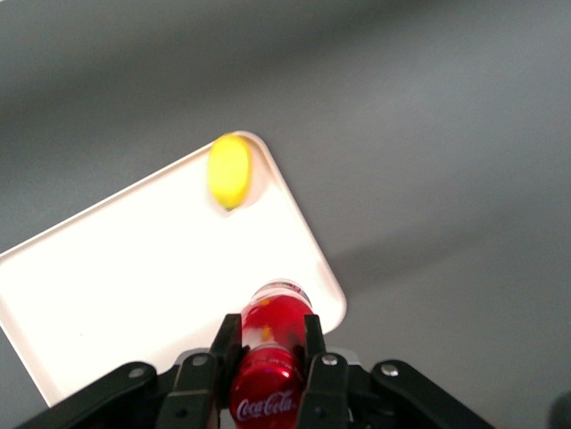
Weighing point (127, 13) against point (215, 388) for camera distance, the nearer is point (215, 388).
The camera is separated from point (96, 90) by 15.6 inches.
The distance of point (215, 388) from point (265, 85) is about 14.3 inches.
